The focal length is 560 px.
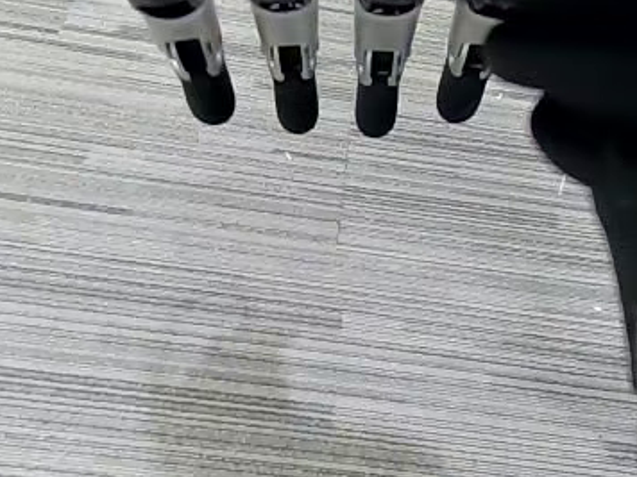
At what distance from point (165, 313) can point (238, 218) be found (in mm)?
154

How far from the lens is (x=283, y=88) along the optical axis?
19.8 cm

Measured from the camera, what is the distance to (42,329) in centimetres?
65.9

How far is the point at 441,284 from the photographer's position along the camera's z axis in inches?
28.10

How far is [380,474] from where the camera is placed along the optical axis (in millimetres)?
594

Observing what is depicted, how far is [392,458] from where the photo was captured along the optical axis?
60.2 centimetres

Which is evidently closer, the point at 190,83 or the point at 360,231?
the point at 190,83

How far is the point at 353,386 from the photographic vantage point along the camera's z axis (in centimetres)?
64.0

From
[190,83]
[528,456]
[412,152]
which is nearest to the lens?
[190,83]

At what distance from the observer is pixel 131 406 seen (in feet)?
2.033

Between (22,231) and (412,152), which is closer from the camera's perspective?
(22,231)

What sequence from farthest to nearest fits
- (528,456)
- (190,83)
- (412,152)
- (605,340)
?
(412,152), (605,340), (528,456), (190,83)

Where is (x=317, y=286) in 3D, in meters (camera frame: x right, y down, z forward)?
(0.000, 0.061, 0.703)

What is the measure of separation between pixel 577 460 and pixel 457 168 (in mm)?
423

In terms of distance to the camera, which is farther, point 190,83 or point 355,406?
point 355,406

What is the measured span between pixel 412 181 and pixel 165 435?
17.98 inches

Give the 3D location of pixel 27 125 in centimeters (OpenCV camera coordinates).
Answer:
(-38.9, -15.2, 80.7)

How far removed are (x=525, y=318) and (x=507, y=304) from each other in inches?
1.12

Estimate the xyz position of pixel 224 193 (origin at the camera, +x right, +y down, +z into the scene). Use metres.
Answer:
(-0.124, -0.060, 0.768)

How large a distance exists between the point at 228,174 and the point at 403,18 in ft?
2.176

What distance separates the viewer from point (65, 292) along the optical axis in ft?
2.241

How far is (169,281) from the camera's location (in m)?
0.696

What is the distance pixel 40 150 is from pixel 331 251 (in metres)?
0.407
